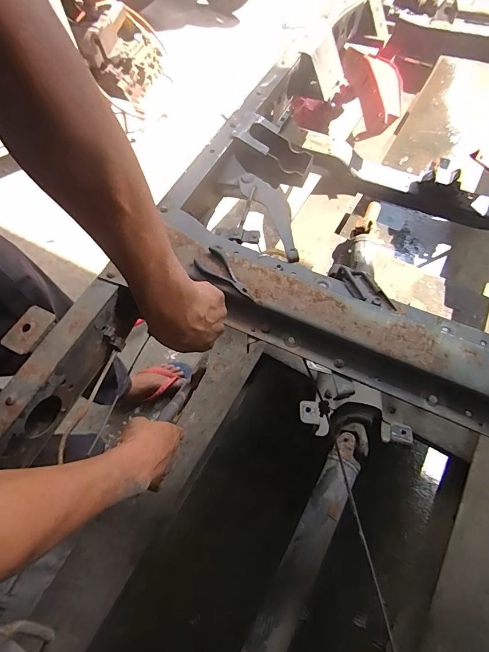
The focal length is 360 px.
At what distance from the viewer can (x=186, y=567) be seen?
1.06 m

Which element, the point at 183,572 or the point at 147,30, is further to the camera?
the point at 147,30

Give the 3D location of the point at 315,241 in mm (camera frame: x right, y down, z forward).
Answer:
(214, -256, 1089)

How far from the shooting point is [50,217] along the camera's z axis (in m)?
1.66

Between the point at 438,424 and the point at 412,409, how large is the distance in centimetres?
6.0

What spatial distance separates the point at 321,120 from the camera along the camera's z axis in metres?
1.65

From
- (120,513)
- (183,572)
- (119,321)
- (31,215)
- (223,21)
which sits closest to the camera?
(119,321)

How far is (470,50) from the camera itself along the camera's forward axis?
120.2 centimetres

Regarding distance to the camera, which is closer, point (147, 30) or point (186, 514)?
point (186, 514)

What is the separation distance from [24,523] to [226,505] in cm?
97.1

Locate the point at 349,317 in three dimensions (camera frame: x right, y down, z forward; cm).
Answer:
(14.9, -1.2, 51.8)

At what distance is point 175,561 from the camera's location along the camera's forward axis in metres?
1.06

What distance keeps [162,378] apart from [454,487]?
81.0 cm

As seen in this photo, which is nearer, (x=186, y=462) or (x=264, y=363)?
(x=186, y=462)

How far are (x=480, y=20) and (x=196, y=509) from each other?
186.5 cm

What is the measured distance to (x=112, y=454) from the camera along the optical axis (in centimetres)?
39.5

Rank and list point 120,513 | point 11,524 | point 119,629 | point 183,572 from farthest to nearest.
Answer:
point 183,572
point 119,629
point 120,513
point 11,524

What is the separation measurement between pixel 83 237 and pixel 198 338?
5.073 ft

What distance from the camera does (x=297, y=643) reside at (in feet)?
3.20

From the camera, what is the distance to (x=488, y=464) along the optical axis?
797 mm

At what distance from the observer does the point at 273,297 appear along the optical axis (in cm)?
53.9

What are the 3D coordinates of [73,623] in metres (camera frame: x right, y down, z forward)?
(-0.314, 0.543, 0.675)

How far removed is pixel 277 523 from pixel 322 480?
0.46m
